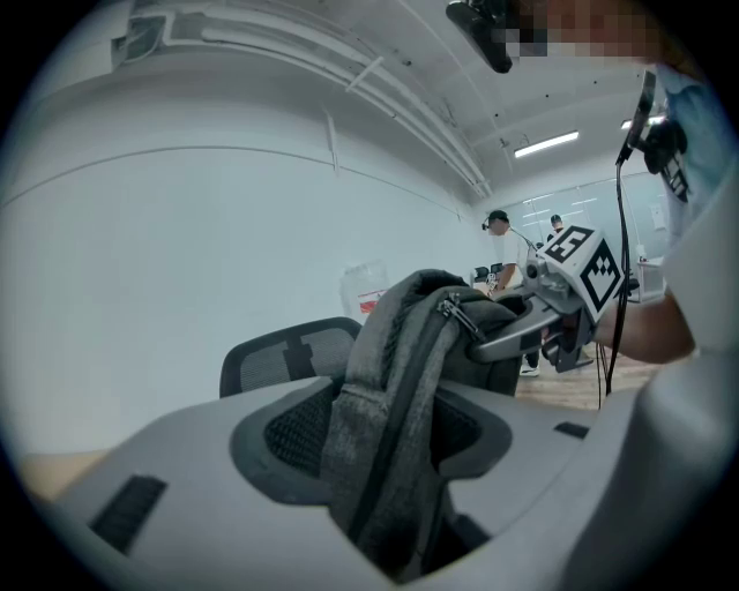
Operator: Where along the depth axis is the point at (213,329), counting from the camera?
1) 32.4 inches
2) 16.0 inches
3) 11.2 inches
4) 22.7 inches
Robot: 4
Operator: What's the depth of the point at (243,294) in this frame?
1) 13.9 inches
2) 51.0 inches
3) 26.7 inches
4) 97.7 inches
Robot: 3
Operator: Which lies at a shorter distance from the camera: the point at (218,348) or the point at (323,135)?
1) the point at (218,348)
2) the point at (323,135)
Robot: 1
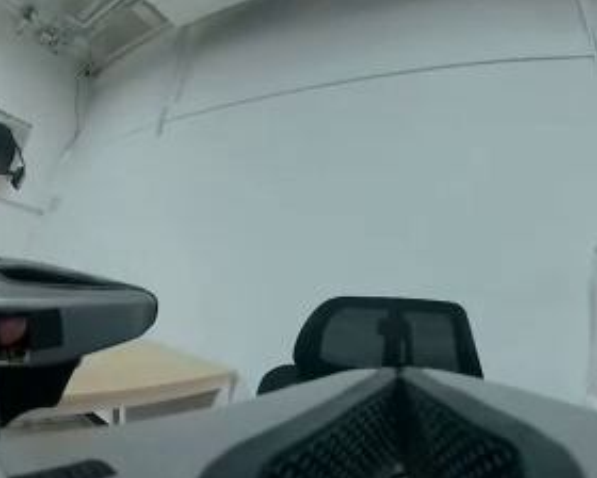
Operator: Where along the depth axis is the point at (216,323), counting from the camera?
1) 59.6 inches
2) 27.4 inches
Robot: 1
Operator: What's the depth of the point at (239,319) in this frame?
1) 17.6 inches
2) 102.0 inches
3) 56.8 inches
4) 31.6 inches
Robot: 3
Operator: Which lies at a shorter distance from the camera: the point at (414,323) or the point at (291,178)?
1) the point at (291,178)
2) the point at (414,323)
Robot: 2
